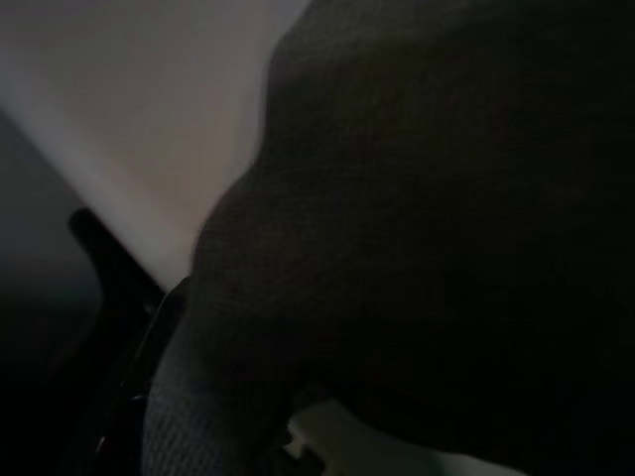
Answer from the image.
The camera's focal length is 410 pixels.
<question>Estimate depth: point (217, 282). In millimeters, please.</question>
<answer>59 mm</answer>
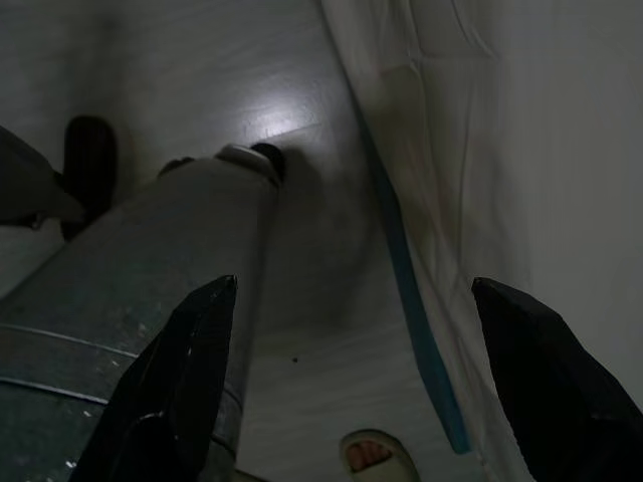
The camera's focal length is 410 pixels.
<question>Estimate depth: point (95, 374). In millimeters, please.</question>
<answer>98 mm</answer>
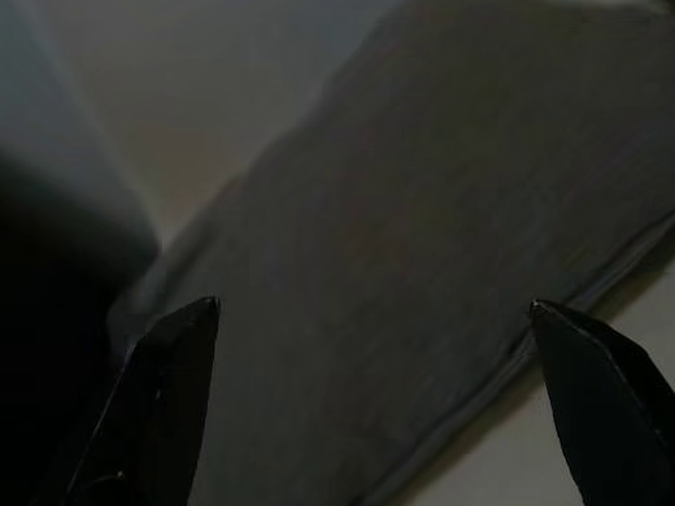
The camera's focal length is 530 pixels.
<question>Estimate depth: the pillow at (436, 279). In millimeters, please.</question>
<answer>205 mm</answer>
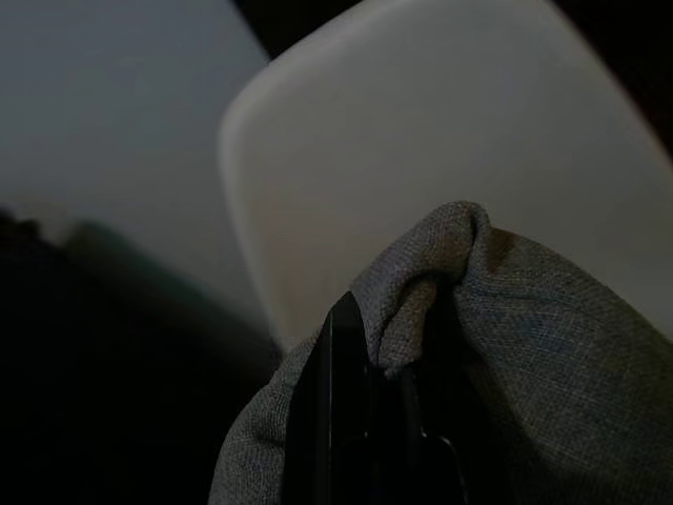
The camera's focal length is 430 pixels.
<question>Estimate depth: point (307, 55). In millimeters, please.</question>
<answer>315 mm</answer>
